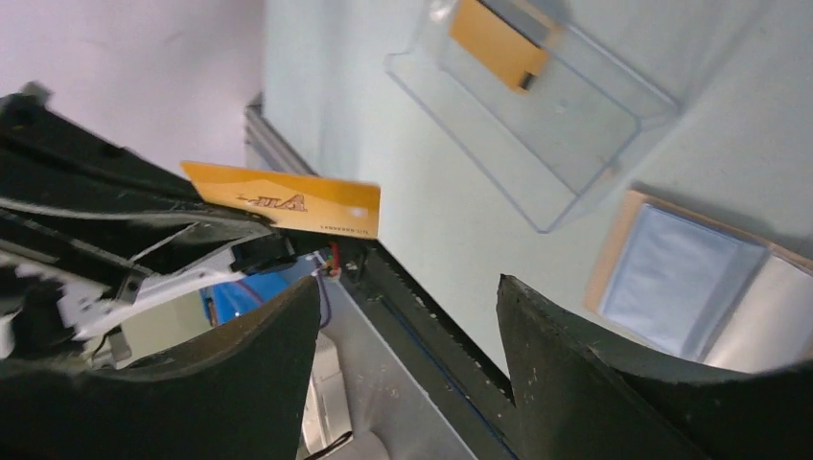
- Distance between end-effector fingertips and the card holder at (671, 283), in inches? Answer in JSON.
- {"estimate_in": 9}
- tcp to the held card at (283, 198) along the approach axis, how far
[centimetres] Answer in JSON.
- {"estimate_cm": 5}
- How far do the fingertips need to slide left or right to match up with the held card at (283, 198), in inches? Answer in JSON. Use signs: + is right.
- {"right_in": -2}
